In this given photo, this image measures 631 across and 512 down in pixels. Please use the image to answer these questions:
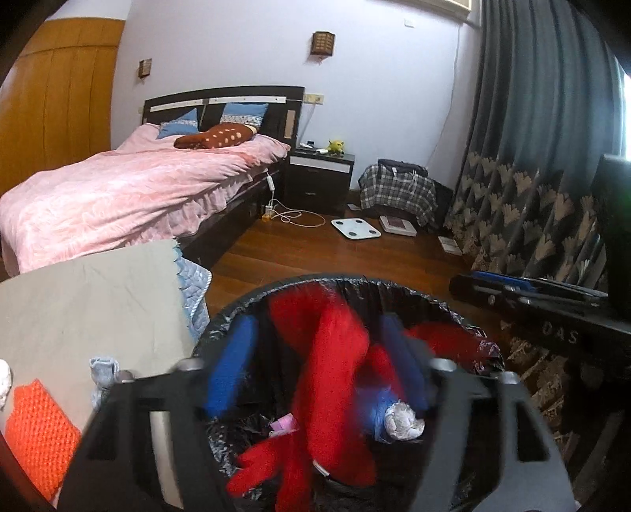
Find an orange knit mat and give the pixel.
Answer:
(40, 425)

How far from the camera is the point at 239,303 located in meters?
0.267

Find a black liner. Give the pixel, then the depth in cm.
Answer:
(355, 281), 34.5 cm

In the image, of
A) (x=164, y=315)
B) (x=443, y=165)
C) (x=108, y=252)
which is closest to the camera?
(x=164, y=315)

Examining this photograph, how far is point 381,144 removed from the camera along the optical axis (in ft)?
6.172

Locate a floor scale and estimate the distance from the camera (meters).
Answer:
(355, 229), 1.733 meters

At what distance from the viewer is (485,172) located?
1.310m

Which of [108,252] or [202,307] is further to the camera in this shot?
[202,307]

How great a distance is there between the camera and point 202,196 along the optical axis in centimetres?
96.1

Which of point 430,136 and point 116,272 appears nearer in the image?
point 116,272

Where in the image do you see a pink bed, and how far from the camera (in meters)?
[118,197], 0.562 meters

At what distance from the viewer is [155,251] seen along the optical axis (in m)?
0.364

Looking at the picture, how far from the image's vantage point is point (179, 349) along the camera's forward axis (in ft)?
0.733

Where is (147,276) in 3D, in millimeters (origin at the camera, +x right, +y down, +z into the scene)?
(-261, 28, 307)

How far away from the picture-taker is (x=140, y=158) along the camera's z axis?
41.05 inches

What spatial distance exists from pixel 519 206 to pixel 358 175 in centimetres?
139.7

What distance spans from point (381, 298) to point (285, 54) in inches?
89.76

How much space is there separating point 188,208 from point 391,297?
2.841ft

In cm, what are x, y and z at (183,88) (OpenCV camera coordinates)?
(-141.6, -181.4, 180.3)

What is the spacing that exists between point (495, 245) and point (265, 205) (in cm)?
155.6

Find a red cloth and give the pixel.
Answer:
(335, 374)

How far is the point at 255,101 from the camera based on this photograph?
5.835 feet

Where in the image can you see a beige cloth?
(79,307)
